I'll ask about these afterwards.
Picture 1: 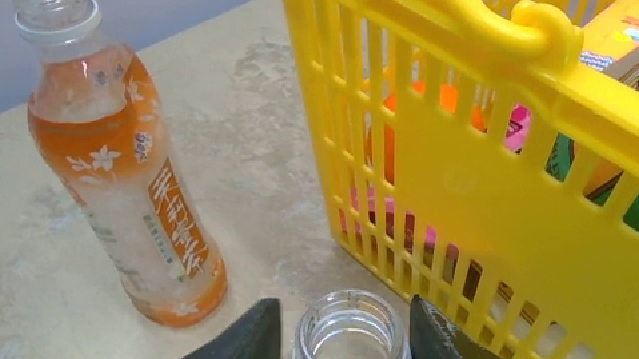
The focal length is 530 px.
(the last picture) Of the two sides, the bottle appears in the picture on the left.
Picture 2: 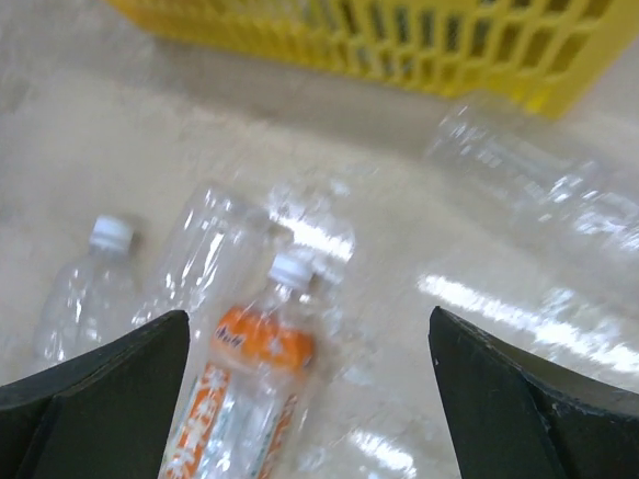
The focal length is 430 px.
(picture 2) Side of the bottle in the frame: left.
